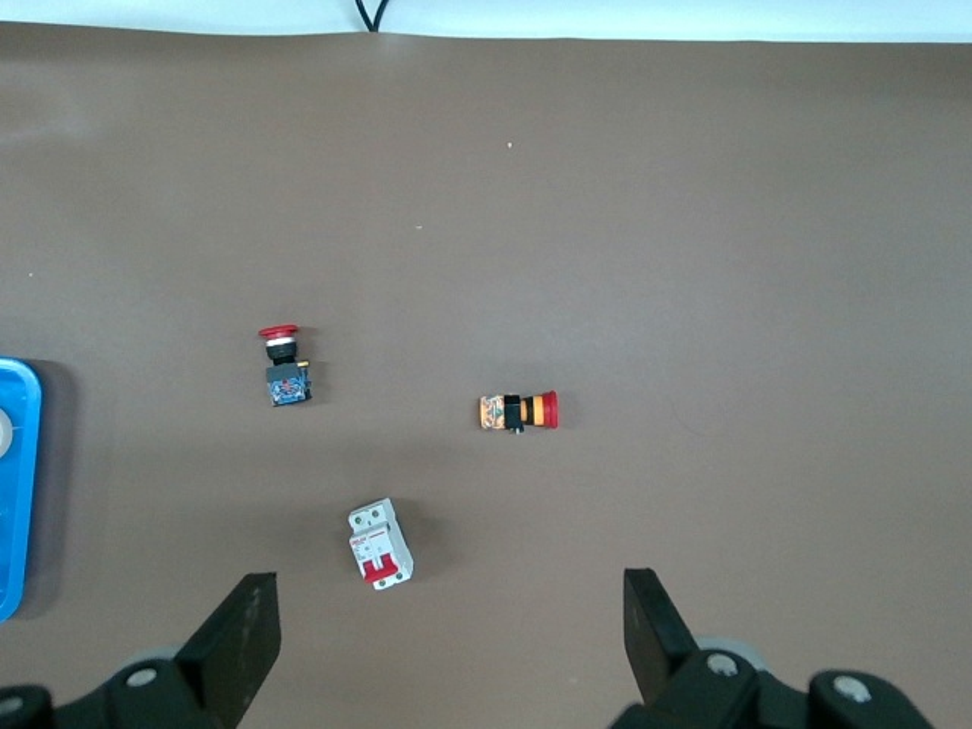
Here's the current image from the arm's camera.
Operator: How far ahead along the tool axis is the white circuit breaker from the TCP? A rough figure will do. Use a full sentence.
Robot: The fingertips would draw even with the white circuit breaker after a forward move of 0.36 meters.
Operator: The gripper must shift which way to line up with the white circuit breaker, left or right? Use a full sentence.
Robot: The lateral correction needed for the white circuit breaker is to the left.
